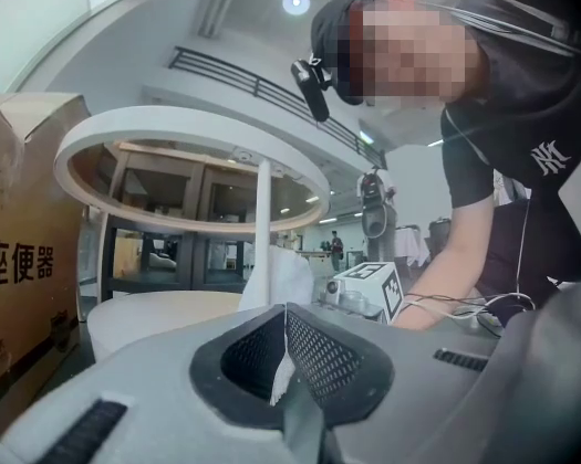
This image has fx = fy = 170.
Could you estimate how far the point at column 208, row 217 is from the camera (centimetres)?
roughly 70.5 cm
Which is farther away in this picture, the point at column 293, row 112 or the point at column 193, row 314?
the point at column 293, row 112
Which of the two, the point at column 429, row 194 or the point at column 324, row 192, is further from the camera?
the point at column 429, row 194
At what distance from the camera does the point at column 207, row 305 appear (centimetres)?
roughly 40.3 cm
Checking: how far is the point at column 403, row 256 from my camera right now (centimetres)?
roughly 199.0 cm
